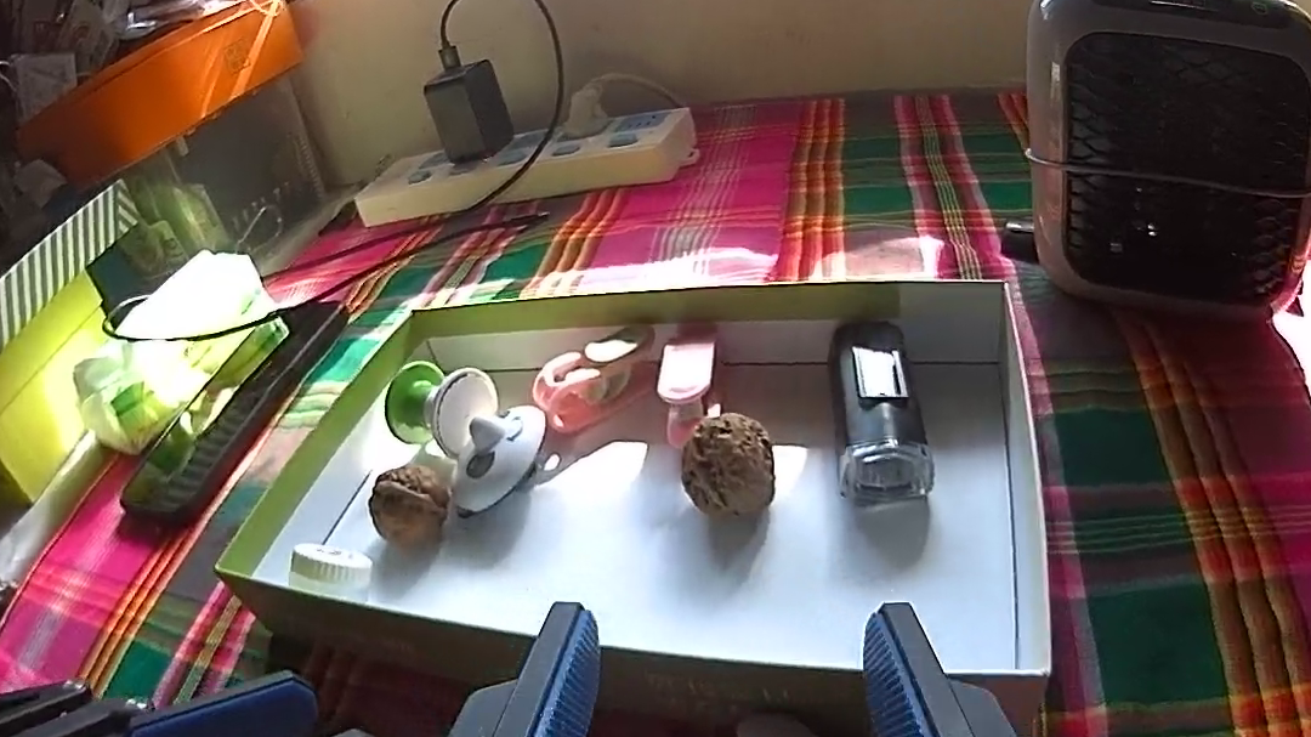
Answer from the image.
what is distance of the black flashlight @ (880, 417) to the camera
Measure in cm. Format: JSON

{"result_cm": 21.6}

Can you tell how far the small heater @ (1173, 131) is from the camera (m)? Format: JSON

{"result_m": 0.207}

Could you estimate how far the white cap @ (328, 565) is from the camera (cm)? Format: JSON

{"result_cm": 19.9}

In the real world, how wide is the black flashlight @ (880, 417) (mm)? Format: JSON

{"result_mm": 25}

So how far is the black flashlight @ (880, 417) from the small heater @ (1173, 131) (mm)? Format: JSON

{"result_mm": 146}

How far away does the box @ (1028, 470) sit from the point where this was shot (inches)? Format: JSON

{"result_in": 7.2}

